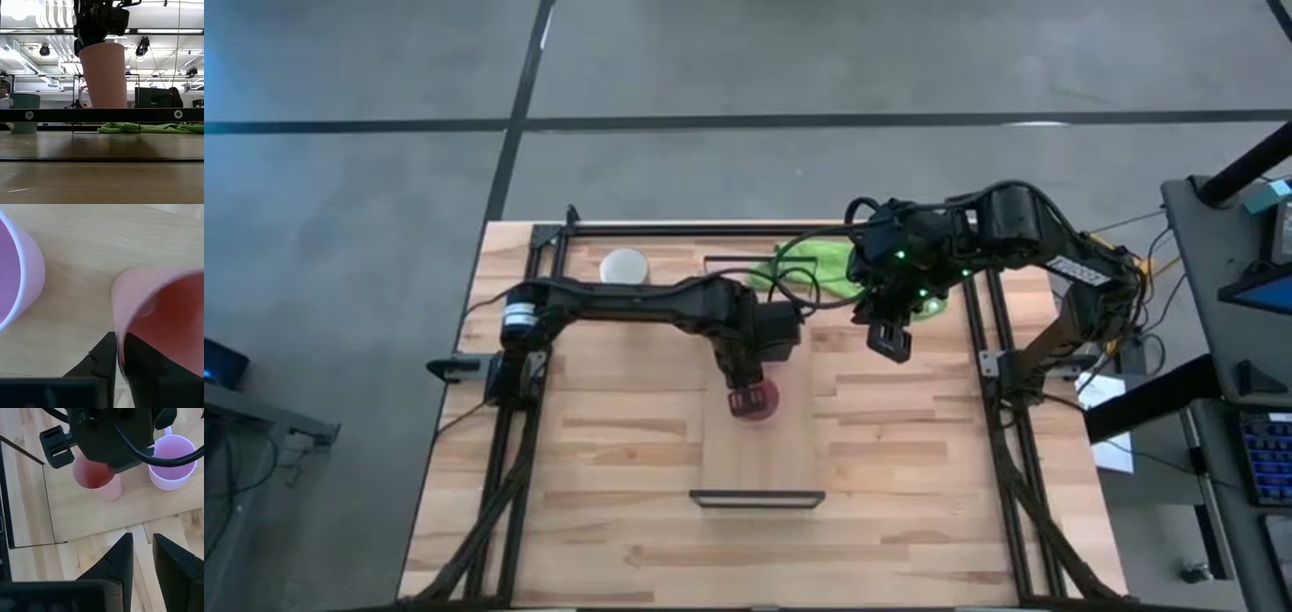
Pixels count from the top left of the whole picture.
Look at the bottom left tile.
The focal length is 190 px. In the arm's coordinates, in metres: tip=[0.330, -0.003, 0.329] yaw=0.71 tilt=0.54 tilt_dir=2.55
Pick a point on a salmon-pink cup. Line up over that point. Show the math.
Salmon-pink cup: pixel (97, 477)
Where the gripper would land: (156, 540)
Gap right in the picture ≈ -0.109 m
Gap up in the picture ≈ 0.123 m
Picture right, in the arm's axes = (cos(yaw), sin(yaw)) = (cos(0.71), sin(0.71)) = (0.758, 0.652)
Picture up, in the arm's axes = (-sin(yaw), cos(yaw)) = (-0.652, 0.758)
Move = gap right × picture right + gap up × picture up = -0.109 × (0.758, 0.652) + 0.123 × (-0.652, 0.758) = (-0.163, 0.022) m
Target = tip + move = (0.330, -0.003) + (-0.163, 0.022) = (0.167, 0.019) m
Distance to move = √((-0.163)² + 0.022²) = 0.164 m
Already lined up (within 0.02 m)? 0.164 ≥ 0.02, so no
